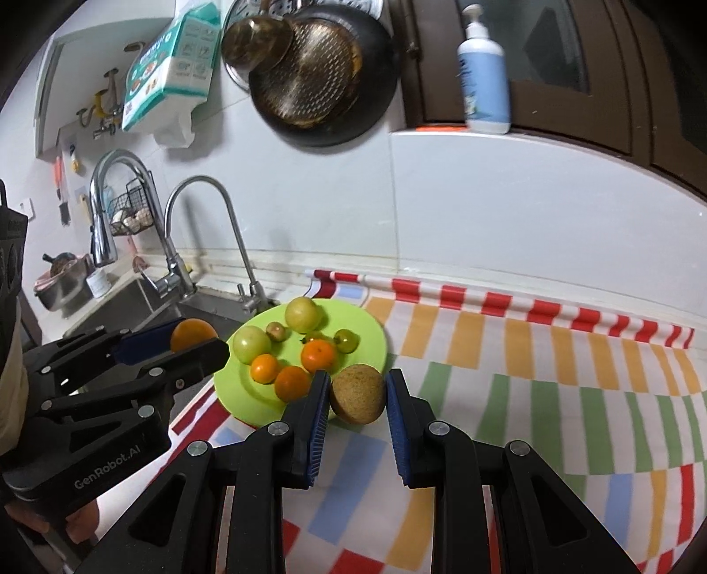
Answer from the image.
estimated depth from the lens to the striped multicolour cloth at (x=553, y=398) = 23.1 centimeters.
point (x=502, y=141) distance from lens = 24.7 centimeters.
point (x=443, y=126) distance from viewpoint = 30.5 centimeters.
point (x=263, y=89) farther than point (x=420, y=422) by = 19.4 centimeters.
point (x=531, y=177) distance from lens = 25.4 centimeters.
